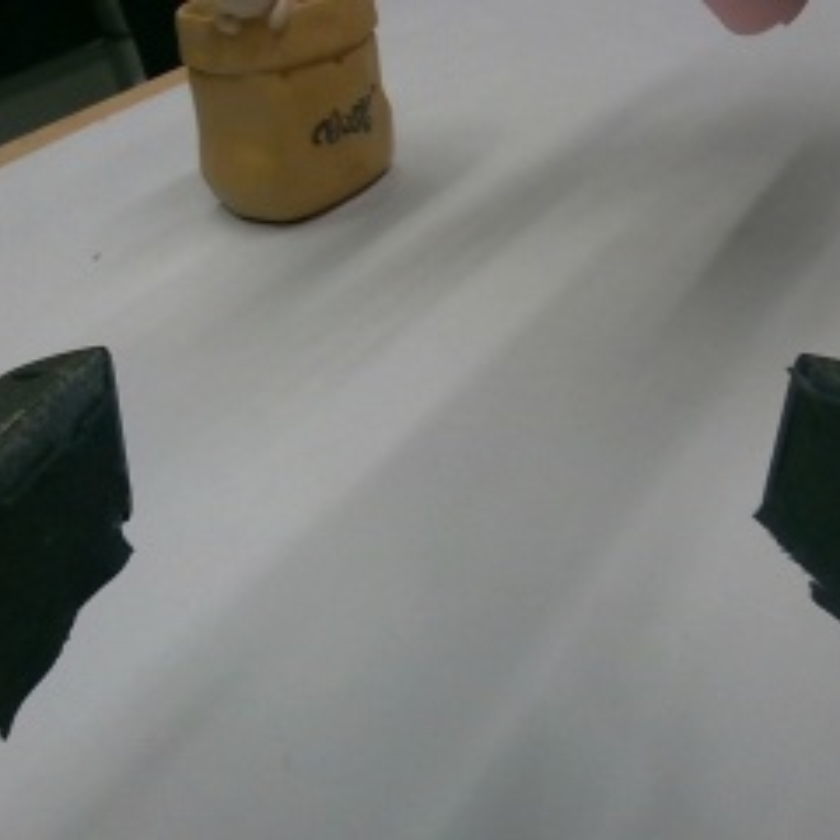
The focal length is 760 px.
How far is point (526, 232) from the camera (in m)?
0.28
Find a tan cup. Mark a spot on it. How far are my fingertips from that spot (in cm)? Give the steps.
Where the fingertips would meet: at (429, 387), depth ≈ 10.8 cm
Tan cup: at (285, 85), depth ≈ 27.9 cm
Forward = object depth − fingertip depth = 27.9 − 10.8 = 17.1 cm
Right of the fingertips ≈ -4.5 cm
Down from the fingertips ≈ -11.9 cm
Distance = √(forward² + right² + down²) = √(17.1² + (-4.5)² + (-11.9)²) = 21.3 cm
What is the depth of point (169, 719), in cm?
15.6
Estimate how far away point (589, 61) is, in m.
0.41
